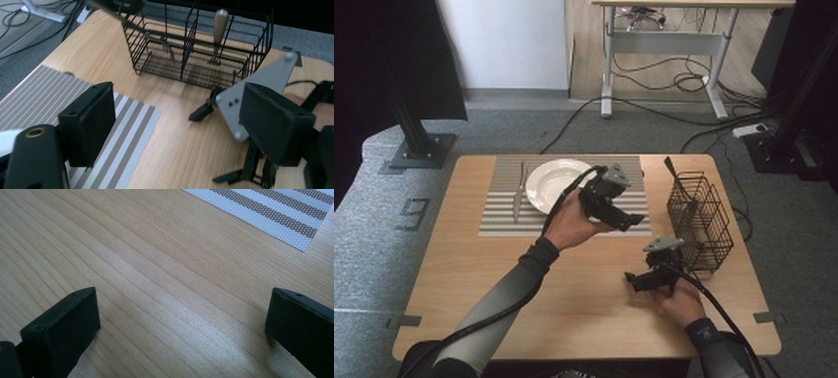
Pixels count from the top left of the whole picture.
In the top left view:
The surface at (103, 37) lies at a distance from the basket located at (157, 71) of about 17.9 centimeters.
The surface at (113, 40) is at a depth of 41.3 centimeters.
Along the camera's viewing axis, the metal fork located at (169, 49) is 32.4 centimeters out.
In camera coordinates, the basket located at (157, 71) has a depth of 35.5 centimeters.
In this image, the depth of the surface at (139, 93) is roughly 33.3 centimeters.
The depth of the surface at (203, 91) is 32.9 centimeters.
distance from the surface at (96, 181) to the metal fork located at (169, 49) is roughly 25.3 centimeters
